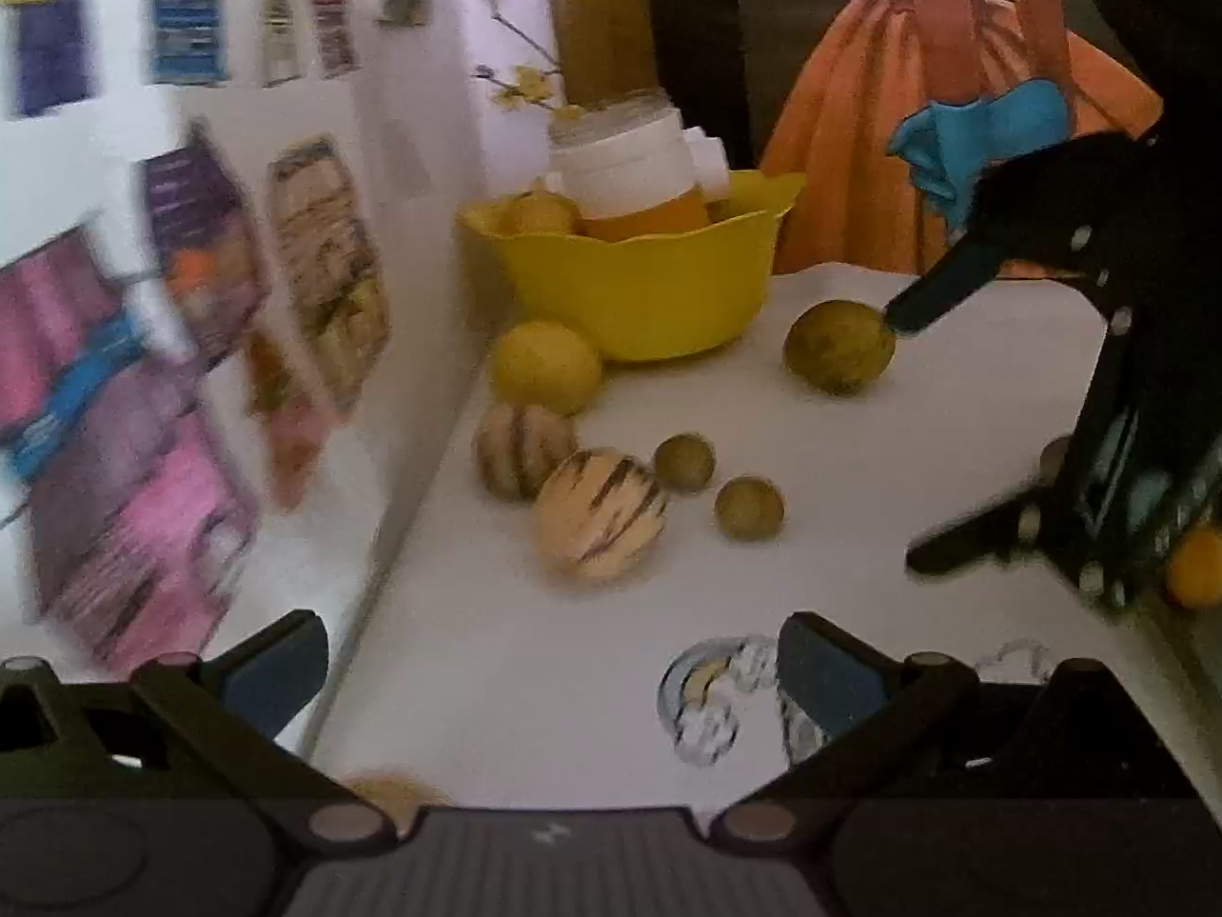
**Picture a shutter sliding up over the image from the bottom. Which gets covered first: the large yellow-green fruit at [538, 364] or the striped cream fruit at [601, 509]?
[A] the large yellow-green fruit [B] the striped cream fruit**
B

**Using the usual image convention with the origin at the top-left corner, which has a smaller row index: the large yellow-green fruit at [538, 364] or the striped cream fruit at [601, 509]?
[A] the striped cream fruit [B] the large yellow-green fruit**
B

